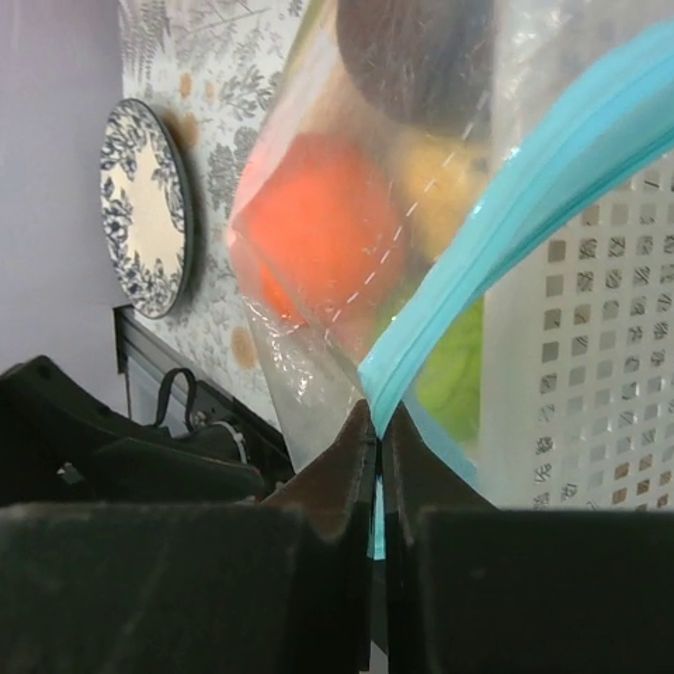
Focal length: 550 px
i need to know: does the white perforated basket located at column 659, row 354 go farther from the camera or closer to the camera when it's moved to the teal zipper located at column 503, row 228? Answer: closer
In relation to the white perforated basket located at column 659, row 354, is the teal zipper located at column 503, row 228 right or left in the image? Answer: left
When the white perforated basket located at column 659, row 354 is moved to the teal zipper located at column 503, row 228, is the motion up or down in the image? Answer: up
